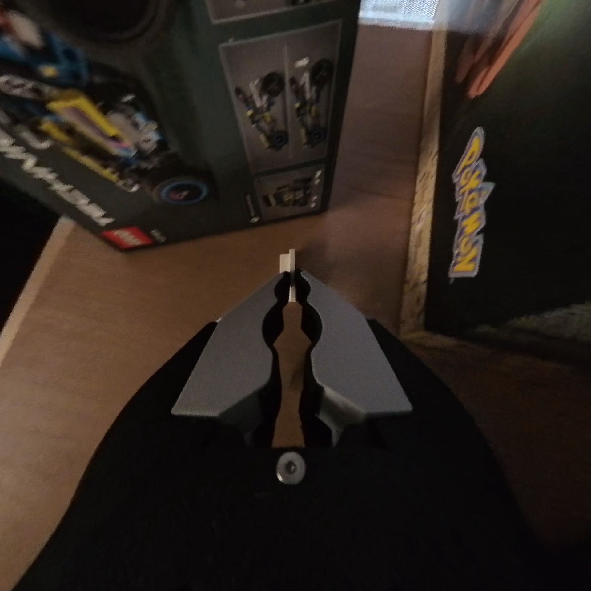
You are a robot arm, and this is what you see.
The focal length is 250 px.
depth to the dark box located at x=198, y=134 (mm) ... 102
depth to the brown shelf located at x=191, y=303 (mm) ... 159
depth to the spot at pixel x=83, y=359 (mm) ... 150
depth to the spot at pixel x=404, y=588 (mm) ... 37
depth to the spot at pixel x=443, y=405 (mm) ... 66
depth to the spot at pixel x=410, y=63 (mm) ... 212
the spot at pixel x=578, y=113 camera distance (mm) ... 58
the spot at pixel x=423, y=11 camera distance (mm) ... 215
